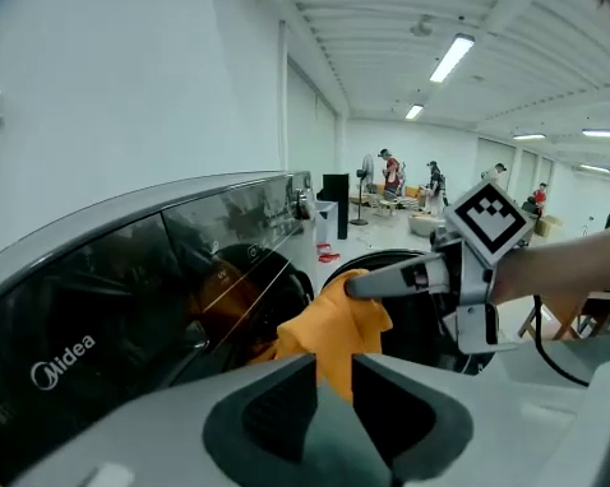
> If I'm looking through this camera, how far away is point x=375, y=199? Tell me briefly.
Relative to the camera, point x=375, y=199 sits at a depth of 445.1 cm.
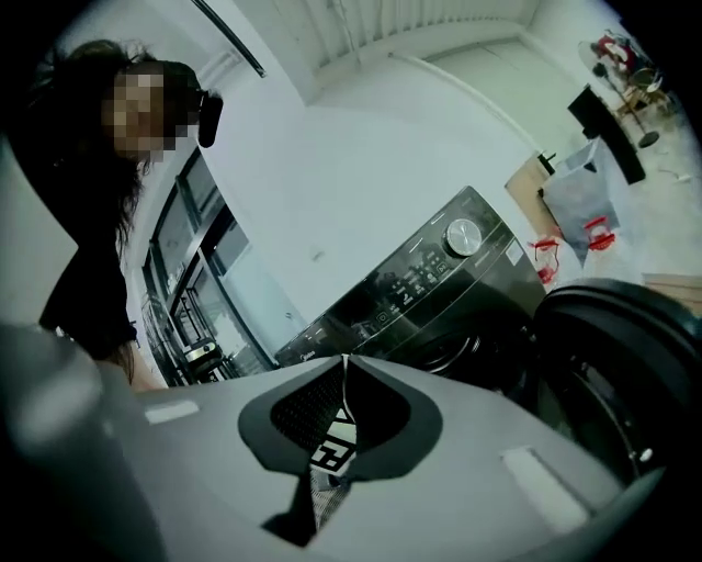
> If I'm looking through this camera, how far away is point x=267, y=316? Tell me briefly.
Relative to the camera, point x=267, y=316 sits at a depth of 165.1 cm.
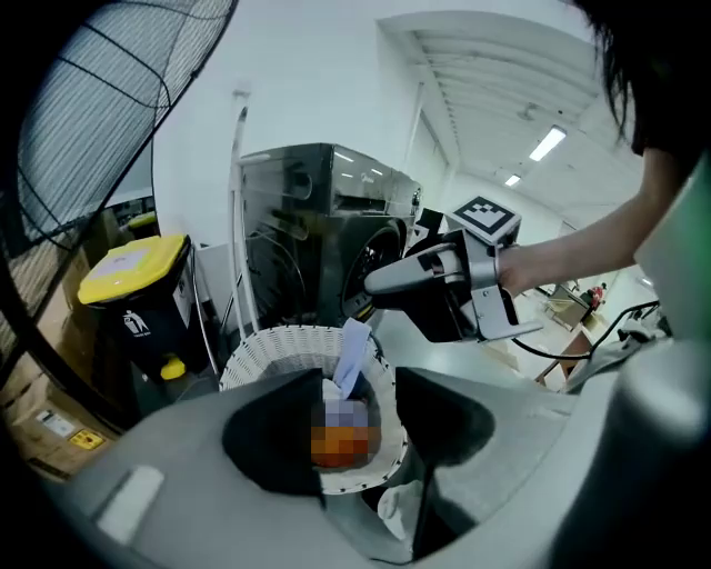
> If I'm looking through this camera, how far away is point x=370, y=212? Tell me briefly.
Relative to the camera, point x=370, y=212 sits at a depth of 40.4 cm.
